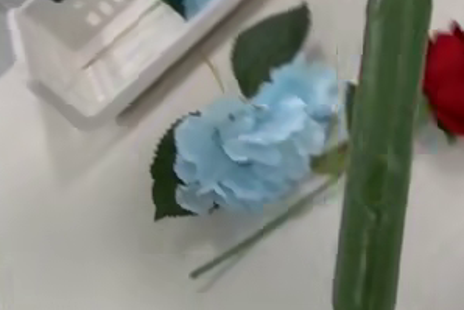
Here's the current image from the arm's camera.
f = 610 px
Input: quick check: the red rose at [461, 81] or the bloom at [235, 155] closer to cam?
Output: the red rose
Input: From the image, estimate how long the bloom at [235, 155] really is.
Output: 165 mm
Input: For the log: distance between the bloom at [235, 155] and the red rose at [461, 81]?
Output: 201 mm
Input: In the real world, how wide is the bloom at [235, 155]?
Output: 93 mm
